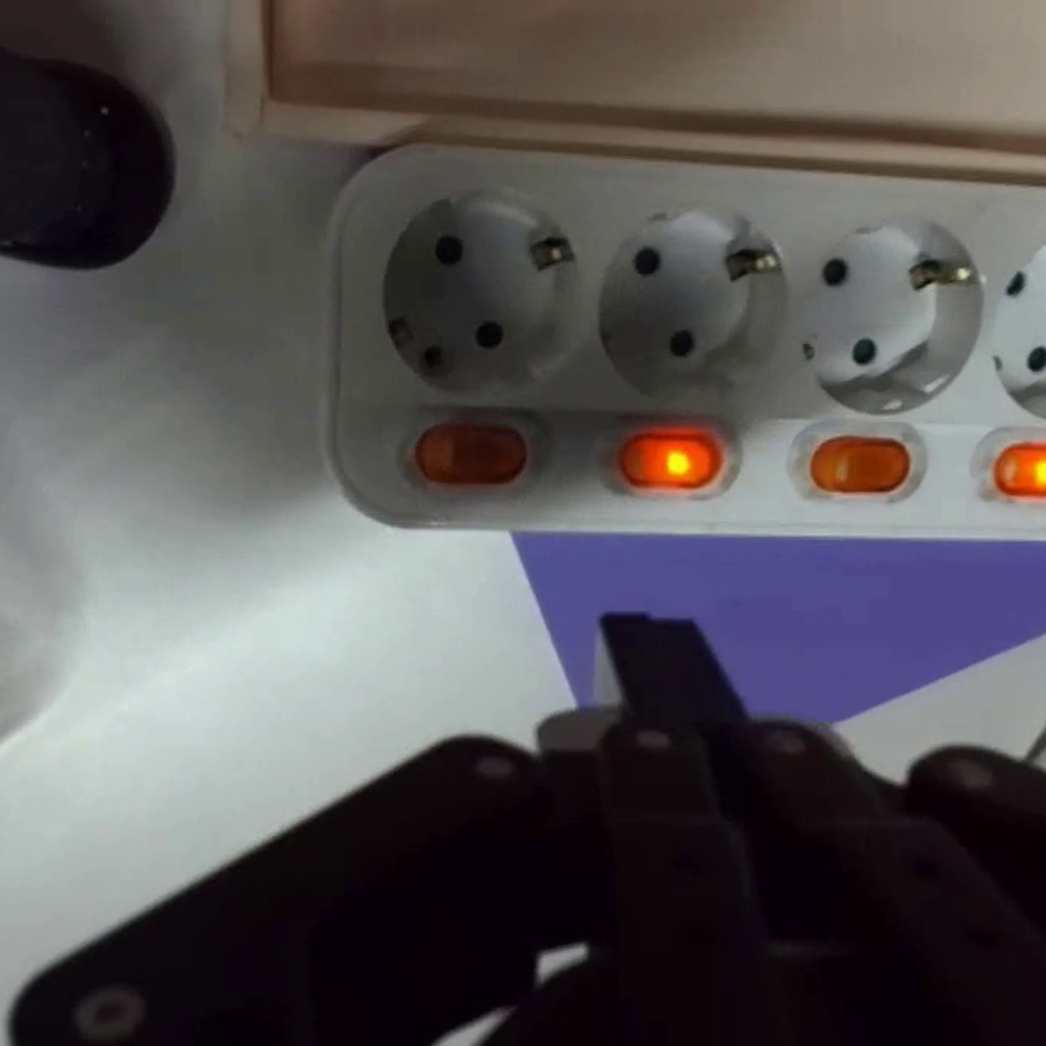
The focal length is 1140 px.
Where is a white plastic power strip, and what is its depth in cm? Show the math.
Location: (586, 301)
Edges: (881, 535), (891, 179)
Span in pixels = √((891 - 881)² + (535 - 179)²) = 356 px
True span ≈ 7.4 cm
Depth = focal length × true span / span in pixels = 1140 × 7.4 / 356 = 23.7 cm
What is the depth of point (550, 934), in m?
0.13
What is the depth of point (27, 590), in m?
0.26
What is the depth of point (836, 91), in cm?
25.4
